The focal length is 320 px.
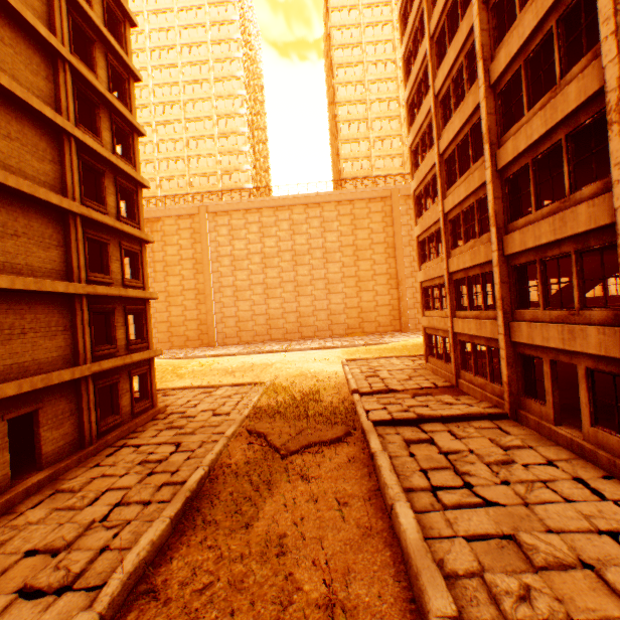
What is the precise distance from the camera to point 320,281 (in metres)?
41.7

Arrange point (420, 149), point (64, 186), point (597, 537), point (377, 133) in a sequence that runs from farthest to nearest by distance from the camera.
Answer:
point (377, 133) → point (420, 149) → point (64, 186) → point (597, 537)

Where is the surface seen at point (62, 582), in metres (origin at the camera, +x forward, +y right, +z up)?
(6.15, -4.69, -5.17)

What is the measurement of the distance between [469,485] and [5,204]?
49.9ft

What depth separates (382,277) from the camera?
41.4 metres

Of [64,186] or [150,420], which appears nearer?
[64,186]

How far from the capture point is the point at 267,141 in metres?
74.7

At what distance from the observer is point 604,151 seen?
1096 centimetres

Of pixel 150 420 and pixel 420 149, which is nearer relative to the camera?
pixel 150 420

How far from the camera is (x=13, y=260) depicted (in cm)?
1010

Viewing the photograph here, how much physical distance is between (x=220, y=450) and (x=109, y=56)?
18.8 meters

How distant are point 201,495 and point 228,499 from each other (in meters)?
1.00

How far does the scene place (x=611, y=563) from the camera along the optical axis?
507cm

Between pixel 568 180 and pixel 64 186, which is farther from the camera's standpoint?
pixel 64 186

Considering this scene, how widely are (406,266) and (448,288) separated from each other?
84.6 feet

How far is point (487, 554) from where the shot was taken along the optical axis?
215 inches

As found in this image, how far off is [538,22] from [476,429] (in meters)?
12.0

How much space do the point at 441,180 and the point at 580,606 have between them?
645 inches

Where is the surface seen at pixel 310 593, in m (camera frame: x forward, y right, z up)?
(5.34, 0.01, -4.70)

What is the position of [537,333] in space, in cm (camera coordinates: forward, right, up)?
(979, 697, -72)

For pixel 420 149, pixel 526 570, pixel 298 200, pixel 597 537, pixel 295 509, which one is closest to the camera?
pixel 526 570

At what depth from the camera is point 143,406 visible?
1623 cm

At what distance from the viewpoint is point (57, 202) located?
1148 centimetres
